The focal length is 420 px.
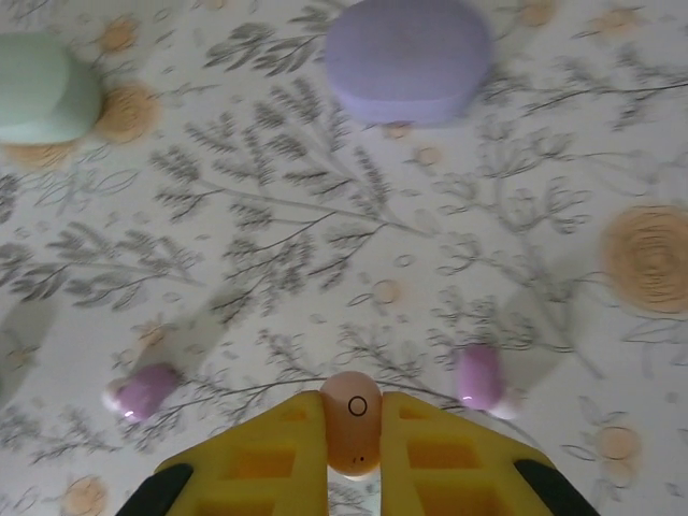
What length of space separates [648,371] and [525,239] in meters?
0.061

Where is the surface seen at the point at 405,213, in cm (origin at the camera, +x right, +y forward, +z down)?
(2.2, 16.1, -1.7)

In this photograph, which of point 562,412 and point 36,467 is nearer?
point 562,412

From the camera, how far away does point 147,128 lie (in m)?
0.182

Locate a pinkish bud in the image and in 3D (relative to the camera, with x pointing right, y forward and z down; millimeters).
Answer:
[352,428], at (1, 84, 34)

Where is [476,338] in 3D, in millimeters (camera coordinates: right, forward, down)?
(47, 152, 29)

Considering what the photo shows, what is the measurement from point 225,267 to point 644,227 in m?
0.157

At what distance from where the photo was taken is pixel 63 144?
18.7 centimetres

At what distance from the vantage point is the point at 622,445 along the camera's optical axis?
5.55 inches

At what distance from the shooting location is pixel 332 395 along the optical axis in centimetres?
8.8

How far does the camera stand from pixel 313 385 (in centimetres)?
15.8

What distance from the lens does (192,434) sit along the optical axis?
16.3 centimetres

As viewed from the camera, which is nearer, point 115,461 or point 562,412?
point 562,412

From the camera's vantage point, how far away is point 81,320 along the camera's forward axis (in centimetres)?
17.5

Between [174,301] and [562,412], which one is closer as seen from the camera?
[562,412]

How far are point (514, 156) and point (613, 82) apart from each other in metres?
0.046

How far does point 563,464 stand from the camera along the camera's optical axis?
0.468 ft

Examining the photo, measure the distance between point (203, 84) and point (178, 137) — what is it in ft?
0.083
